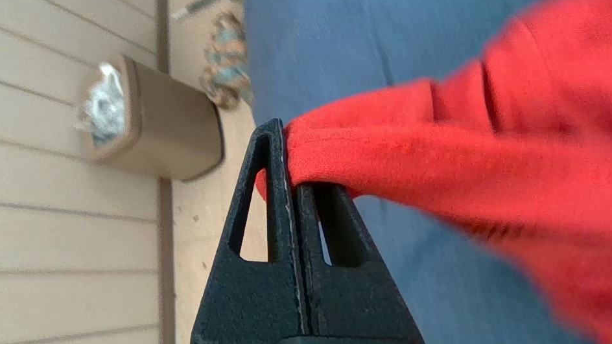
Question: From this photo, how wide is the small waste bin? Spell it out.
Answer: Two hundred sixty-one millimetres.

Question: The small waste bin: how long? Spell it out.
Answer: Three hundred seventy millimetres.

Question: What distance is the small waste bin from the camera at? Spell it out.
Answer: Nine hundred fifty-seven millimetres.

